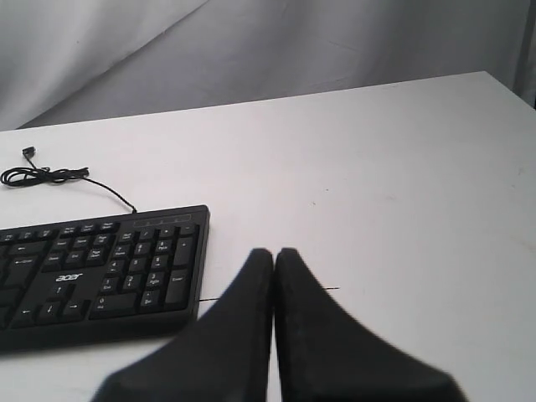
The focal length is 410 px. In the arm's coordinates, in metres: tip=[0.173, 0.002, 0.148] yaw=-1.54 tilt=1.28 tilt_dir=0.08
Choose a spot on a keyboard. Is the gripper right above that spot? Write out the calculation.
Keyboard: pixel (100, 272)
Going straight down, the gripper lands: below the picture
Gap right in the picture: about -0.164 m
Gap up in the picture: about 0.162 m
Picture right, in the arm's axes = (cos(yaw), sin(yaw)) = (cos(-1.54), sin(-1.54)) = (0.031, -1.000)
Picture up, in the arm's axes = (-sin(yaw), cos(yaw)) = (1.000, 0.031)
Move = gap right * picture right + gap up * picture up = -0.164 * (0.031, -1.000) + 0.162 * (1.000, 0.031) = (0.157, 0.169) m
New position = tip + move = (0.173, 0.002) + (0.157, 0.169) = (0.330, 0.171) m
Distance to move = sqrt(0.157^2 + 0.169^2) = 0.231 m
Lined up (within 0.02 m)? 0.231 >= 0.02, so no
